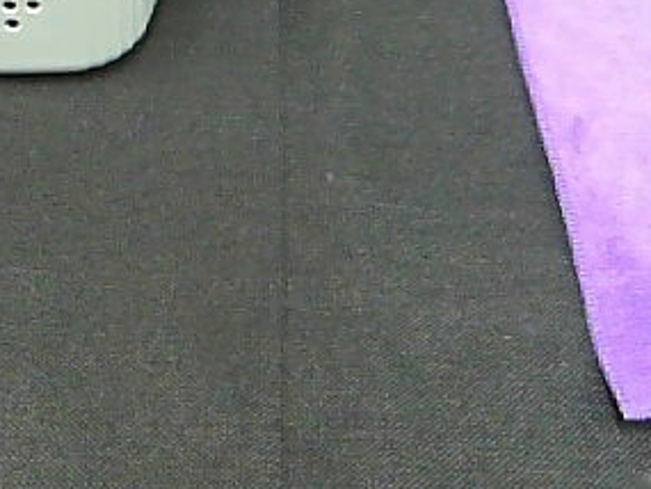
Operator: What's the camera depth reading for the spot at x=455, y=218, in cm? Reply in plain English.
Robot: Somewhere near 45.2 cm.
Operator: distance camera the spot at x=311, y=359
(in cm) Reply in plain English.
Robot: Approximately 40.1 cm.
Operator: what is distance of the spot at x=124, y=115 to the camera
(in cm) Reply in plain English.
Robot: Somewhere near 47.0 cm.
